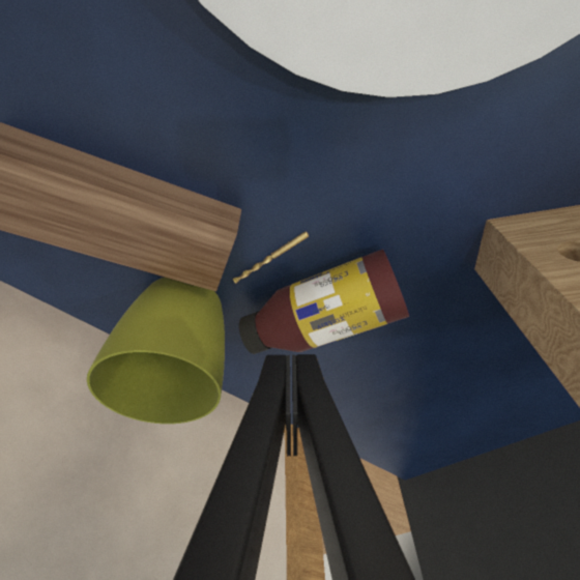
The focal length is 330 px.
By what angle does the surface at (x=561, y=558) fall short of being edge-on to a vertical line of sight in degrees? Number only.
0
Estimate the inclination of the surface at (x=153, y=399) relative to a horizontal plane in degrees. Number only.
87
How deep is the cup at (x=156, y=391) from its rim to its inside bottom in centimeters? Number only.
7.7
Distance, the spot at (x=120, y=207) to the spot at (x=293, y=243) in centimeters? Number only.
10.6
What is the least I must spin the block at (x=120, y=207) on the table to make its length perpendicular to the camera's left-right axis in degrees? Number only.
65
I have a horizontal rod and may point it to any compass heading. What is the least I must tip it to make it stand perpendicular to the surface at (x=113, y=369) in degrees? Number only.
4
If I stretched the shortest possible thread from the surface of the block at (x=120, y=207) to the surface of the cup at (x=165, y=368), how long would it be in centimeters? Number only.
1.4
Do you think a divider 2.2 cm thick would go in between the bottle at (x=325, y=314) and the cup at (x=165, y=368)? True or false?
false
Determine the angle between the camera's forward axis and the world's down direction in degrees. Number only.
40
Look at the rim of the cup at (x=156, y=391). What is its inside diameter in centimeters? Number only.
7.6
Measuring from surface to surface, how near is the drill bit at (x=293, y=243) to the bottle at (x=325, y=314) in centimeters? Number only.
2.1
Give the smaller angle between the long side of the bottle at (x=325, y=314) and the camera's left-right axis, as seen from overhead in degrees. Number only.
26
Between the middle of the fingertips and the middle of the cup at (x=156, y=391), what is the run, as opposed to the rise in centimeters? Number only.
10.6
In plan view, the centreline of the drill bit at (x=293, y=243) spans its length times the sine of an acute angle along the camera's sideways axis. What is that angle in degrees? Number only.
55
